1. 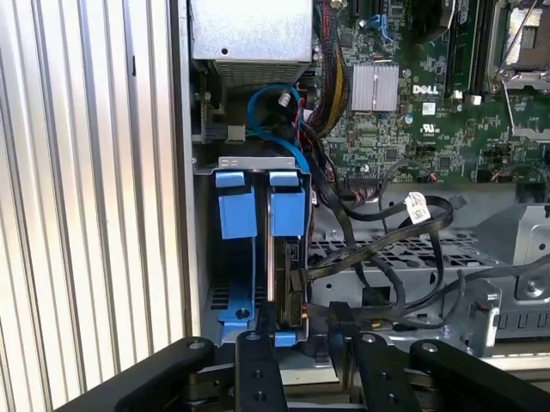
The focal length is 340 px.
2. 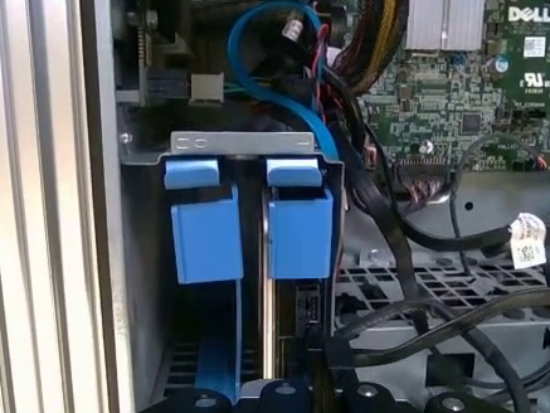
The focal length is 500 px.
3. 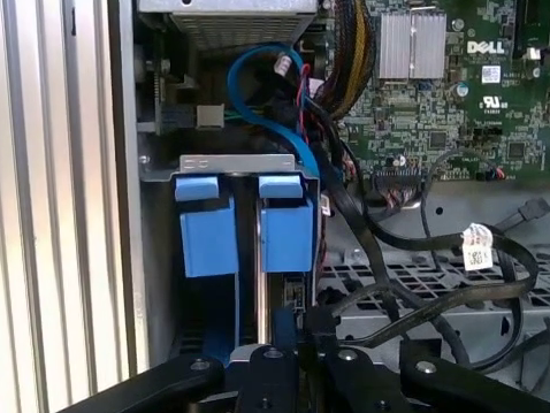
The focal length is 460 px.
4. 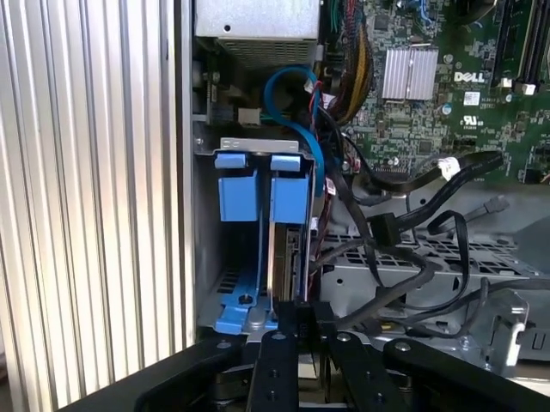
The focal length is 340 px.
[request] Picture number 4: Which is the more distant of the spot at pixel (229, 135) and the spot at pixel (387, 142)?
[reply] The spot at pixel (387, 142).
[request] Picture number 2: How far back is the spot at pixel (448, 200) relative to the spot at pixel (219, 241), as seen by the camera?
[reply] Around 6.3 inches.
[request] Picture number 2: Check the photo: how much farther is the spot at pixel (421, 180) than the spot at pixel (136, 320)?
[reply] Around 4.5 inches.
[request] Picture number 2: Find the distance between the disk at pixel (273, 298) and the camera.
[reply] Around 6.7 inches.
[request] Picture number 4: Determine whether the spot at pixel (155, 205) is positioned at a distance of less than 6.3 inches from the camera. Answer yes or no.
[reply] No.
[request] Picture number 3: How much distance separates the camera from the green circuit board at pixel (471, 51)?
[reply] Around 12.0 inches.
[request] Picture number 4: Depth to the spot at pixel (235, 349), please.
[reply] Around 4.2 inches.
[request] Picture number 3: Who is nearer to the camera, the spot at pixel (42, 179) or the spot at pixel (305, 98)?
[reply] The spot at pixel (305, 98).
